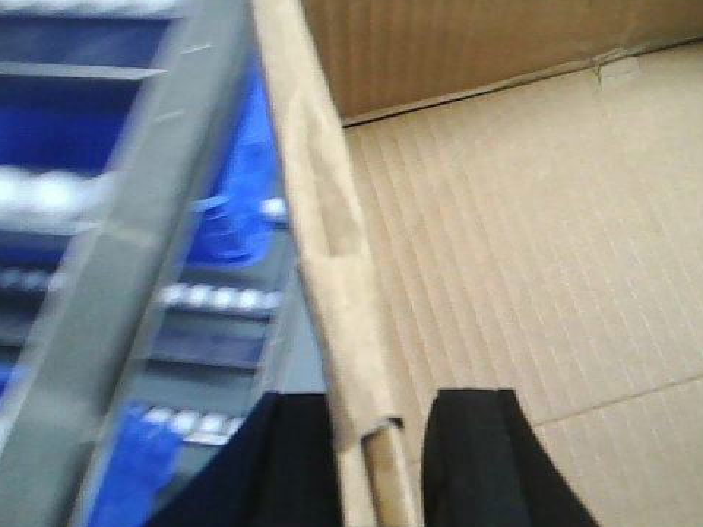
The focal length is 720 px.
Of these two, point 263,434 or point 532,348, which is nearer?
point 263,434

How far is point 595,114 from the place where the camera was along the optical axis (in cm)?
33.3

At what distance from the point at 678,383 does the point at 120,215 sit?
264mm

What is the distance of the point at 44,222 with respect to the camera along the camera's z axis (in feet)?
1.26

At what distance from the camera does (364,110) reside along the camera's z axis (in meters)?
0.33

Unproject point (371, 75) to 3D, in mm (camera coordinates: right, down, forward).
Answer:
(9, -82, 310)

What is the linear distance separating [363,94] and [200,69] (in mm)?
147

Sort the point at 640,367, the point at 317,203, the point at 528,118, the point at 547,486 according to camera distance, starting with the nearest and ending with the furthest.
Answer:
the point at 547,486
the point at 317,203
the point at 640,367
the point at 528,118

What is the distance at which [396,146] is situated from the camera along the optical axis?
331mm

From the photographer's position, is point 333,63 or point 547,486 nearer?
point 547,486

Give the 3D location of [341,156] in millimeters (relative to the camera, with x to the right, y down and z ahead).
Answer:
(-2, -17, 115)

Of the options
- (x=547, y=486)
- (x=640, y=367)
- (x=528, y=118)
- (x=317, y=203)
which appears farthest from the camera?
(x=528, y=118)

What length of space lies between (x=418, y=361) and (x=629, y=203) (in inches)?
4.69

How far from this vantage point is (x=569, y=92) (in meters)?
0.34

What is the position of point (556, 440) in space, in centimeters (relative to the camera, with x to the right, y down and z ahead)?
(7.8, 6.7, 27.7)

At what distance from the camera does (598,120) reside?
0.33 m

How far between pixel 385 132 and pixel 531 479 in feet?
0.87

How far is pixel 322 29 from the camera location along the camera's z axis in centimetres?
27.5

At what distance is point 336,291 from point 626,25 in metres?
0.27

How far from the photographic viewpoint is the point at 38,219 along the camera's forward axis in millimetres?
386

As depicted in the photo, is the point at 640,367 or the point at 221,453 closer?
the point at 221,453

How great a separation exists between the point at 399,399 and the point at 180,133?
21.6 centimetres

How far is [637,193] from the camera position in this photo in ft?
1.04
